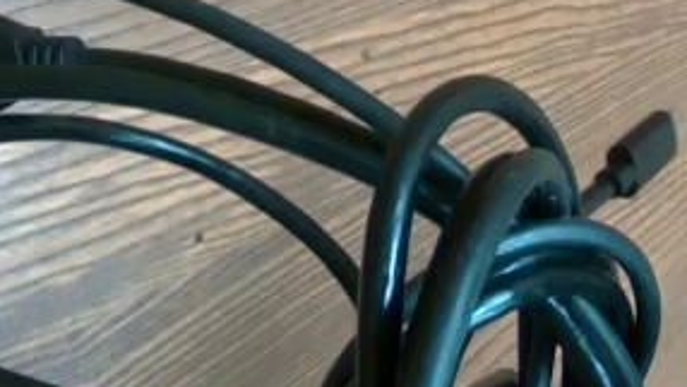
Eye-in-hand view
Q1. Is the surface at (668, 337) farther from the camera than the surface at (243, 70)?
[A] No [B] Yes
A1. B

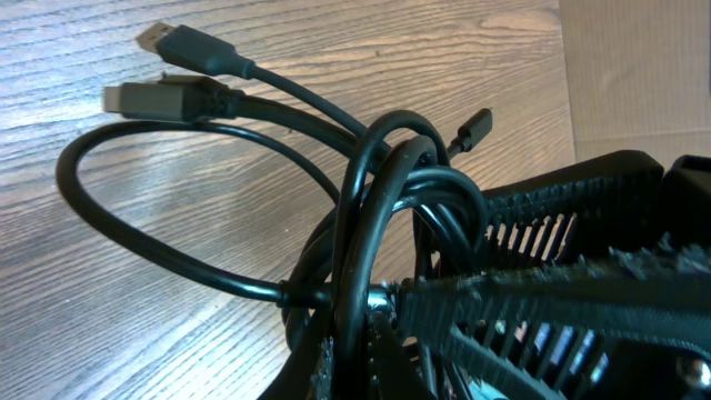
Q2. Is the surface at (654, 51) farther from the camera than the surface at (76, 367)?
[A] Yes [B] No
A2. A

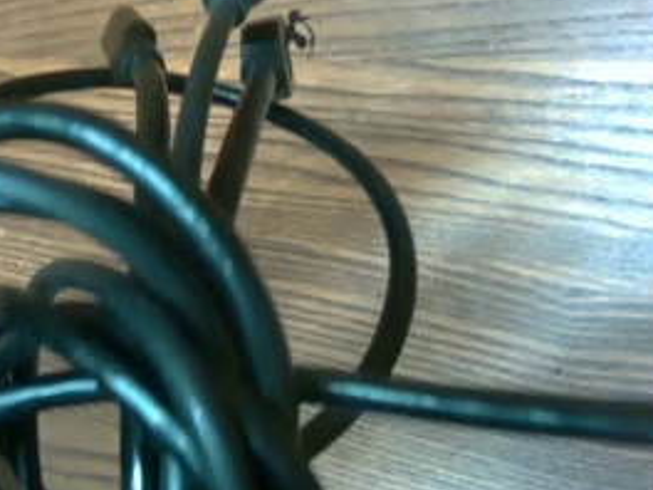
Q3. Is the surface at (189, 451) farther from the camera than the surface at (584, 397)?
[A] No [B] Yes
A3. A

